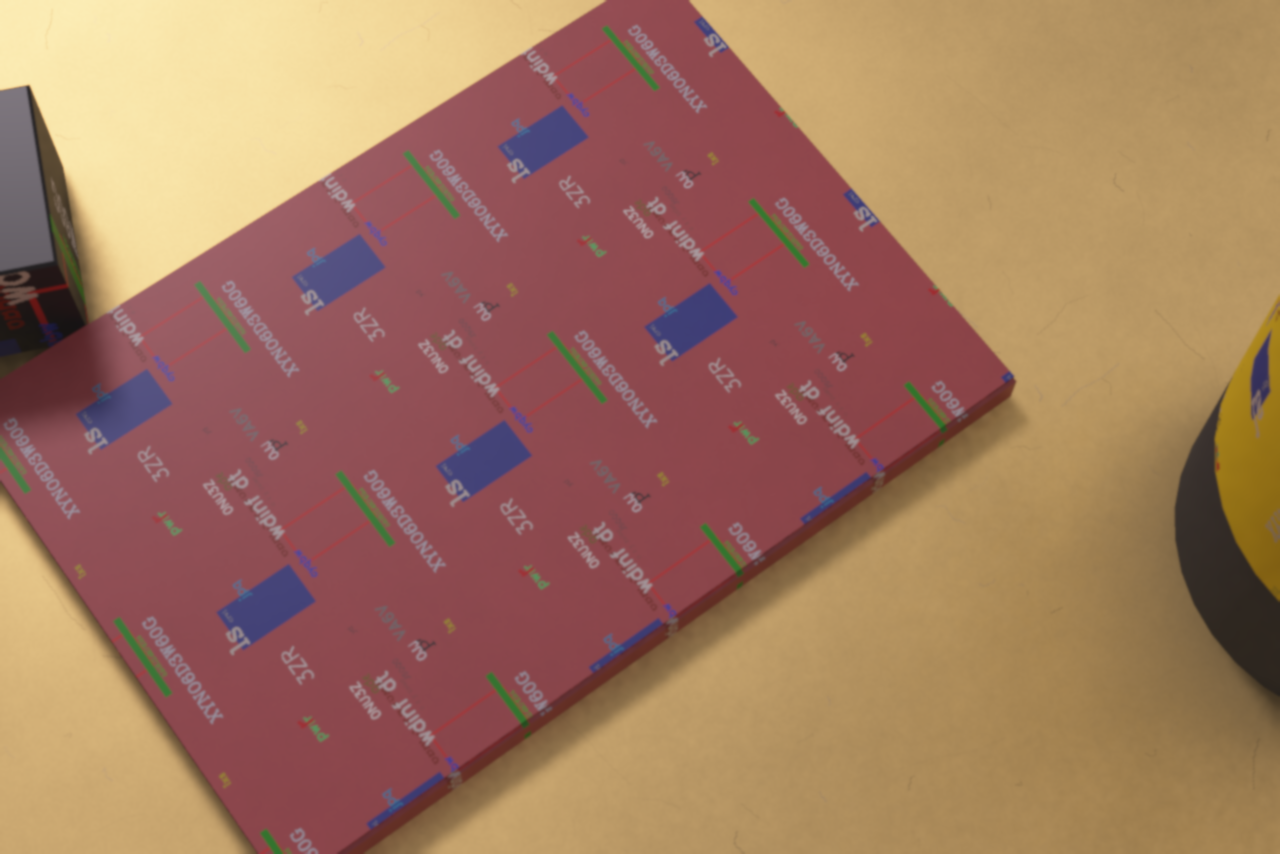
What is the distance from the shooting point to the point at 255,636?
0.53m

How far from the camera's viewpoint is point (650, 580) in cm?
53.6

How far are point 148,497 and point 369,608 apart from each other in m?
0.06

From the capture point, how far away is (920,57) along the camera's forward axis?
1.960ft

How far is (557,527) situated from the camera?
0.54 metres

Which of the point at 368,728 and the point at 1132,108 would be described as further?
the point at 1132,108

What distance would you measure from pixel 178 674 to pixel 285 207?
0.366 feet

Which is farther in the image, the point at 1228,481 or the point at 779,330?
the point at 779,330

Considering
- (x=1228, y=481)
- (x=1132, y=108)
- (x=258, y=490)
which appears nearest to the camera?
(x=1228, y=481)

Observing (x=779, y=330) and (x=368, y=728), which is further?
(x=779, y=330)

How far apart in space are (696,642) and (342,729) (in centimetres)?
7.8

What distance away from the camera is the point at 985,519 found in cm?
55.2

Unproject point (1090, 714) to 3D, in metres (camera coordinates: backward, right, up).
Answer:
(-0.536, 0.096, -0.061)

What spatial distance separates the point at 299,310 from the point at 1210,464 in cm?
20.1

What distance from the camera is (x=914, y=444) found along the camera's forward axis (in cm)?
54.9

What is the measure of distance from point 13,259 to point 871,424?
188mm

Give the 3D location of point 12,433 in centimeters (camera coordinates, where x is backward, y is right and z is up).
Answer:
(-54.6, -13.7, -0.1)

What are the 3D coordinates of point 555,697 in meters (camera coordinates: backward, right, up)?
(-0.525, -0.018, -0.057)

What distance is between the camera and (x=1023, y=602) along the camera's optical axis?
0.55 m

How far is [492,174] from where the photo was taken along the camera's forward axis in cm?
57.3

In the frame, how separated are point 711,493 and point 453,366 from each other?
0.06 meters

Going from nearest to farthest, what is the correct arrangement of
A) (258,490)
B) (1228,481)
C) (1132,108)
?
(1228,481)
(258,490)
(1132,108)

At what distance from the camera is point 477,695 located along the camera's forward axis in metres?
0.53
